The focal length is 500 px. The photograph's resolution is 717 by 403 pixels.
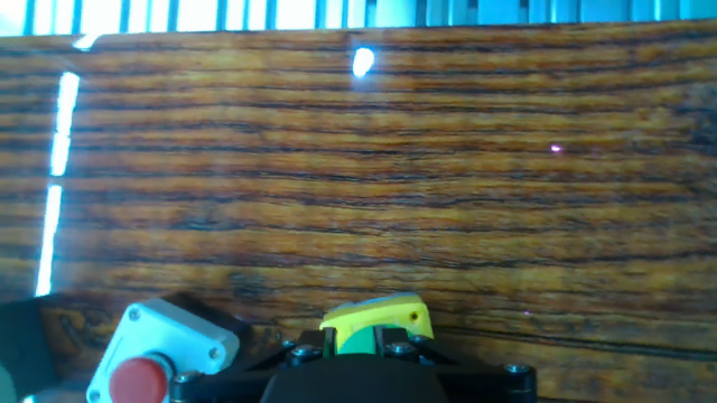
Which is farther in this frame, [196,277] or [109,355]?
[196,277]

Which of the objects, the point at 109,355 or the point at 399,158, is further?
the point at 399,158

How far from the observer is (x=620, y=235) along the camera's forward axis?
0.380m

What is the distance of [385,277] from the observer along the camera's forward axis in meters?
0.388

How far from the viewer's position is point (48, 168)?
407mm

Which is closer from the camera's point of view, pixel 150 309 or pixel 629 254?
pixel 150 309

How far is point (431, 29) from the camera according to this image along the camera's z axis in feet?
1.314

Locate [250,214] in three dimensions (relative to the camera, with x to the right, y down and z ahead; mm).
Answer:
(-88, 14, 396)

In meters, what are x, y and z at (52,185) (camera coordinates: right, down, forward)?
(-0.247, -0.009, 0.406)

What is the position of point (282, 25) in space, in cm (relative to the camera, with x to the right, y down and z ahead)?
(-6.4, -13.8, 40.7)

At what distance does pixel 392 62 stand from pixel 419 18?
41 mm

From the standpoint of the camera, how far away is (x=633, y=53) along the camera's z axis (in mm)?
390

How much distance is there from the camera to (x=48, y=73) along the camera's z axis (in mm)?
412

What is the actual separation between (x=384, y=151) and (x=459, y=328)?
14.6 cm

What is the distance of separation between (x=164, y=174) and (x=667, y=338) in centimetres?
40.1

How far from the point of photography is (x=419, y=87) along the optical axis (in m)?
0.397

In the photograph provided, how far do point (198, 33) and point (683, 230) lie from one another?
15.90 inches

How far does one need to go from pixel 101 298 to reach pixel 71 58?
0.639 ft

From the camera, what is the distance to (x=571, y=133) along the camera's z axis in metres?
0.388

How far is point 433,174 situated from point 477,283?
0.090 metres

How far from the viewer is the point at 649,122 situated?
1.265 ft
